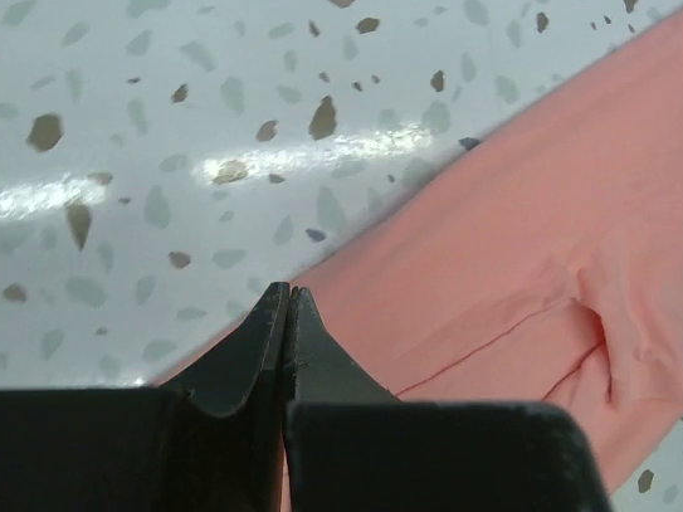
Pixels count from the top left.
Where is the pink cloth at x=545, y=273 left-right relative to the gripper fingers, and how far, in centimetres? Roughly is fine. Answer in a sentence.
The off-center distance of the pink cloth at x=545, y=273 from the gripper centerline is 15 cm right.
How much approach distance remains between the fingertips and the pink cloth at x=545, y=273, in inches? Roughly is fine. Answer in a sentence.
The forward offset of the pink cloth at x=545, y=273 from the gripper's fingertips along the tool axis is 4 in.
